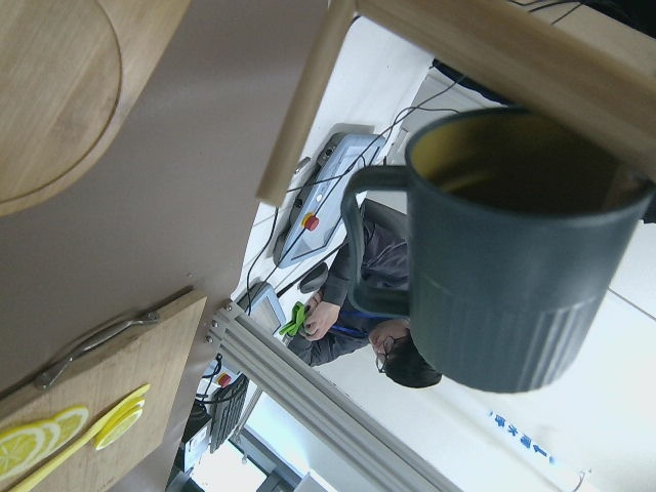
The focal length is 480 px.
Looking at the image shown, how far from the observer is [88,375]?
0.405m

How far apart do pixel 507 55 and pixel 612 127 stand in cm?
3.7

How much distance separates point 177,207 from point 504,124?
288 mm

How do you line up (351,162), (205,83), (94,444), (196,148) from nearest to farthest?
(205,83) → (196,148) → (94,444) → (351,162)

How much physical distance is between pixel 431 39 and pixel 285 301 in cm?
109.8

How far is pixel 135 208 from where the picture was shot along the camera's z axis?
1.150 feet

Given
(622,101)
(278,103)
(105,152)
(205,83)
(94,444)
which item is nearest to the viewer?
(622,101)

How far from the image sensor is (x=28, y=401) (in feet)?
1.179

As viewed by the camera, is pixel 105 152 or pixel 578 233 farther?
pixel 105 152

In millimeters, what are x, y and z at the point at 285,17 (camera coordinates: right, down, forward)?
(-32, -173, 357)

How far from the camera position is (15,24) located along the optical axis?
7.74 inches

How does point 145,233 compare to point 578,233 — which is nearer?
point 578,233

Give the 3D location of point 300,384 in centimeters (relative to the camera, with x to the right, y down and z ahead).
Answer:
(-3.2, 15.8, 55.2)

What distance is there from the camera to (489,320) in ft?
0.556

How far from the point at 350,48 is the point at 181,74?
0.450 m

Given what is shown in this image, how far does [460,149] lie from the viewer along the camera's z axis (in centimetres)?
18.2

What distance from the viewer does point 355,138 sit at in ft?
2.836

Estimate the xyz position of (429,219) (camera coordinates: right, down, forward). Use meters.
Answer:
(0.035, -0.010, 0.164)

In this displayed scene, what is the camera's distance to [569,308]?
6.33 inches

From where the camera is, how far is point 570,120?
0.143 meters

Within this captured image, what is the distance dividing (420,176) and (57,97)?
0.185m

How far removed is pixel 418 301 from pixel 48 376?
0.322m
